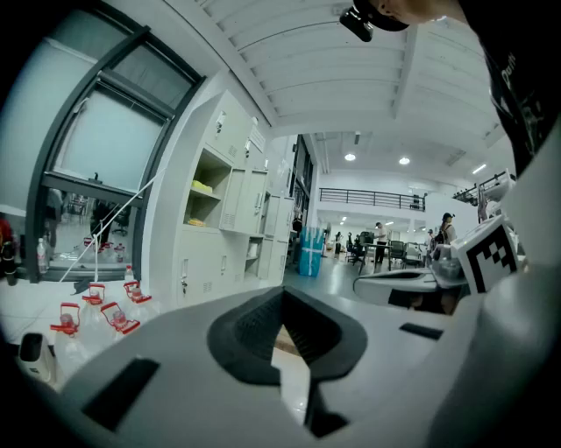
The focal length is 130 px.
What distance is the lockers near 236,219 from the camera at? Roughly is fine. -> Estimated at 31 inches.
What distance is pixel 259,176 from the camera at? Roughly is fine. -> Estimated at 33 inches.
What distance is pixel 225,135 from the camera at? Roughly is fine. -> Estimated at 28 inches.
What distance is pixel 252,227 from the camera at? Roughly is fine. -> Estimated at 31 inches.
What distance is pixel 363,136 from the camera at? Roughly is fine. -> Estimated at 152 inches.
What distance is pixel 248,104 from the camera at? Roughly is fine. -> Estimated at 54 inches.
